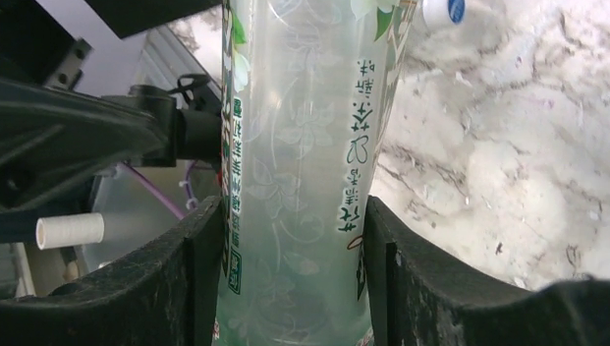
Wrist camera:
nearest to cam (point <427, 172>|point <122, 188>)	point <427, 172>
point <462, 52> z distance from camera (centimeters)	32.4
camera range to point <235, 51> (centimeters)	9.9
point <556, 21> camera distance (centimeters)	27.5
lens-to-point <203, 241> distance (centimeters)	11.4
